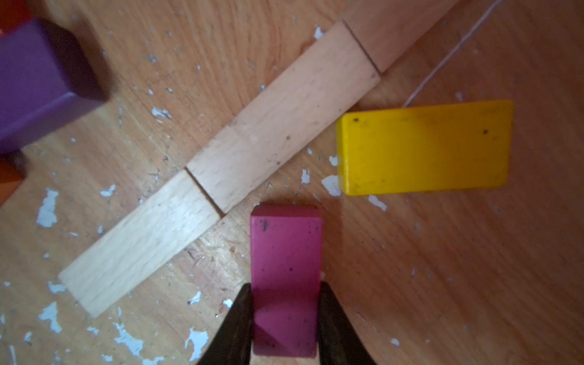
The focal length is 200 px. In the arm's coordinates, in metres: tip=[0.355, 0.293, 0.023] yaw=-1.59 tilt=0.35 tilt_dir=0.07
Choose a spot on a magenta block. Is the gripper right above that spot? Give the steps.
Magenta block: at (286, 253)
Going straight down, the gripper lands at: (287, 294)
Error right in the image ≈ 0.000 m
Error up in the image ≈ 0.024 m
Image right, in the arm's axes = (cos(yaw), sin(yaw)) = (cos(-1.59), sin(-1.59)) = (-0.019, -1.000)
Image up, in the arm's axes = (-sin(yaw), cos(yaw)) = (1.000, -0.019)
Move = error right × image right + error up × image up = 0.000 × (-0.019, -1.000) + 0.024 × (1.000, -0.019) = (0.024, 0.000) m
Goal = tip + move = (0.355, 0.293) + (0.024, 0.000) = (0.379, 0.293) m
Distance to move = √(0.024² + 0.000²) = 0.024 m
Lined up (within 0.02 m)? 0.024 ≥ 0.02, so no
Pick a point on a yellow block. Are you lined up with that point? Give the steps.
Yellow block: at (423, 145)
Going straight down, the gripper lands at: (287, 294)
Error right in the image ≈ 0.051 m
Error up in the image ≈ 0.063 m
Image right, in the arm's axes = (cos(yaw), sin(yaw)) = (cos(-1.59), sin(-1.59)) = (-0.019, -1.000)
Image up, in the arm's axes = (-sin(yaw), cos(yaw)) = (1.000, -0.019)
Move = error right × image right + error up × image up = 0.051 × (-0.019, -1.000) + 0.063 × (1.000, -0.019) = (0.062, -0.052) m
Goal = tip + move = (0.355, 0.293) + (0.062, -0.052) = (0.417, 0.241) m
Distance to move = √(0.062² + (-0.052)²) = 0.081 m
Lined up (within 0.02 m)? 0.081 ≥ 0.02, so no
